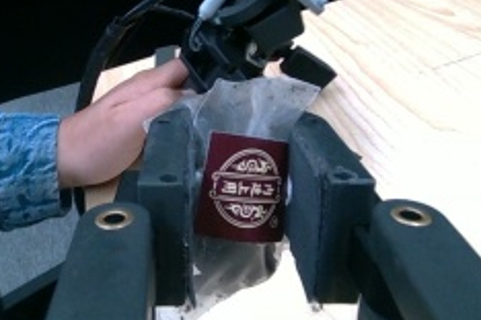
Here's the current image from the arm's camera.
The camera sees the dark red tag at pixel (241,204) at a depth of 9 centimetres.
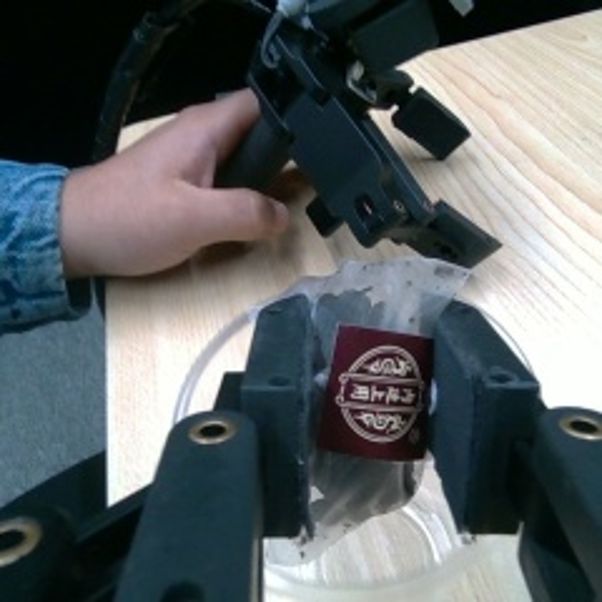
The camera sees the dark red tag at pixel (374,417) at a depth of 9 centimetres.
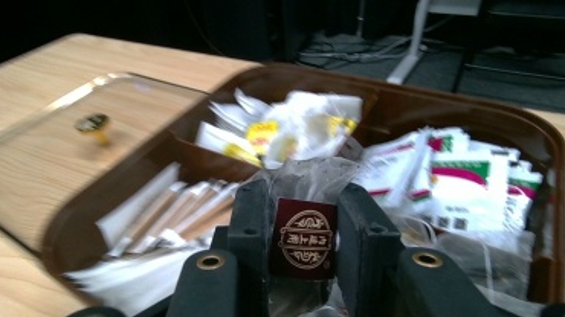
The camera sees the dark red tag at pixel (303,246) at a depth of 9 centimetres.
